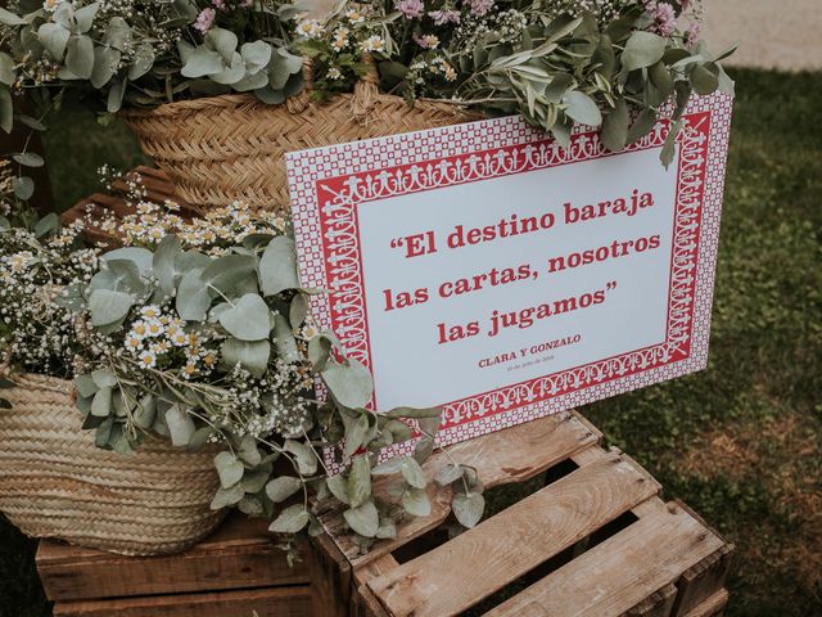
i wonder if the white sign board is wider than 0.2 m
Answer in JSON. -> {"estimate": true}
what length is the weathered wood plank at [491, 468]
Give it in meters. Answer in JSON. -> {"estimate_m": 0.30}
